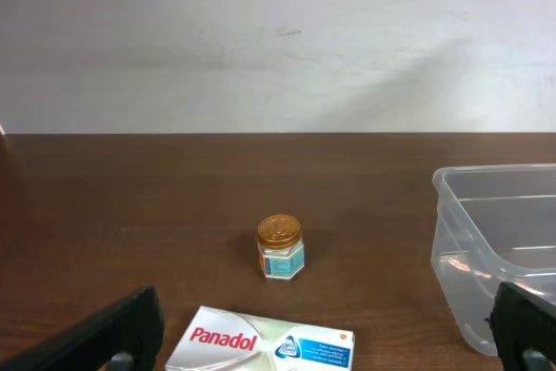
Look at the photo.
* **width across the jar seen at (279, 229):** 0.041 meters
